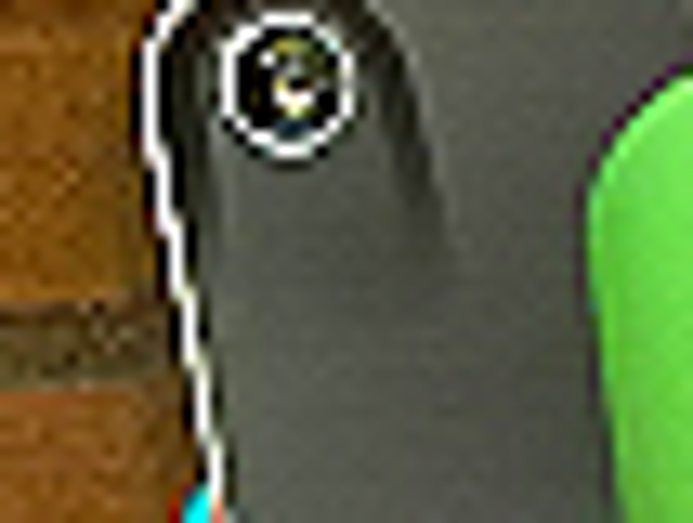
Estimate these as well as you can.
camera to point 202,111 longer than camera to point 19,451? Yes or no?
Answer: no
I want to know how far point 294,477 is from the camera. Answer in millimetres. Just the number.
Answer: 446
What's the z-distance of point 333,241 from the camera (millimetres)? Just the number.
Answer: 470
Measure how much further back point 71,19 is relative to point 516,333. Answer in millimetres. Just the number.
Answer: 292
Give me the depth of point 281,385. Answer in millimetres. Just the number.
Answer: 455
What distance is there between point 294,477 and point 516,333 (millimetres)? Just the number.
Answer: 102
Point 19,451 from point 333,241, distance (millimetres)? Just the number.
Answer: 338
